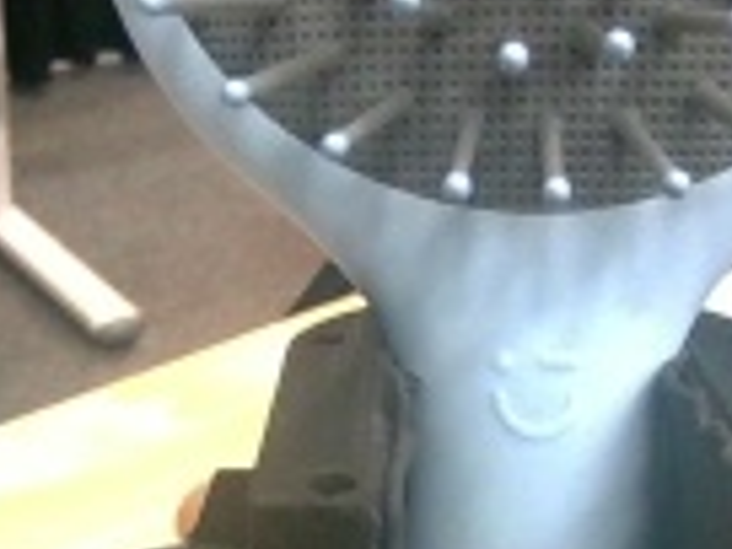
Guess how far point column 643, row 379 is from the lens. Report lengths in mm.
93 millimetres.
Distance between point column 18, row 212 and point column 8, row 255 please
Report lengths in mm.
93 millimetres.
In this picture, how far from the camera is point column 325, row 104, in mm?
90 millimetres.
camera to point column 164, row 304 distance pls
Report lengths in mm.
1602 millimetres.
Could you check if point column 562, row 217 is closer to the camera than 63 millimetres? Return a boolean.
False
Could you estimate how far point column 664, row 497 is from the camera, in mm?
92 millimetres.
depth from camera for point column 8, row 255
Report lengths in mm.
1607 millimetres.
Next, the distance between point column 164, row 304 and point column 643, row 379. Report lengths in mm.
1538 millimetres.
